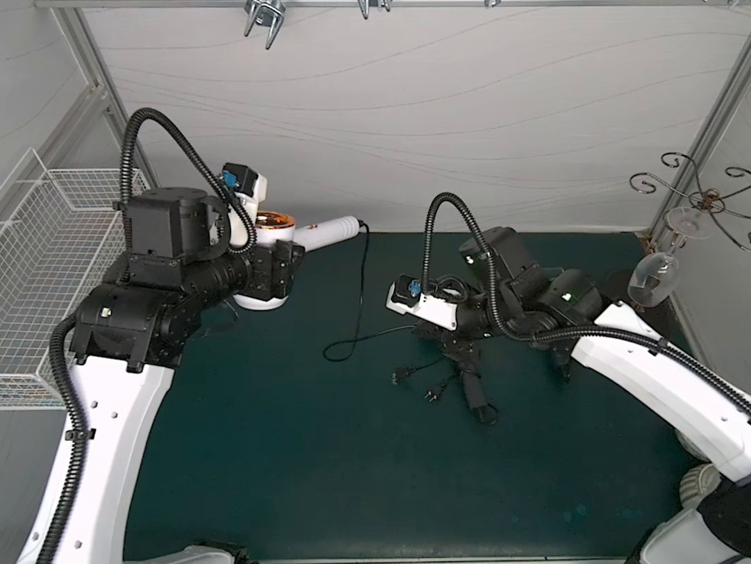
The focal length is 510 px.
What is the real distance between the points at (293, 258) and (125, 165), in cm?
20.1
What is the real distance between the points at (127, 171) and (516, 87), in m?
0.771
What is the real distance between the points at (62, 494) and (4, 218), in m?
0.506
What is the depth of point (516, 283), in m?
0.557
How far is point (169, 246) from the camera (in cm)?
45.2
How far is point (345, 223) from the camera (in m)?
0.775
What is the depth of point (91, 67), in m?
0.914
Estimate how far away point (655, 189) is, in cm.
85.4
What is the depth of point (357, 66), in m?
0.949
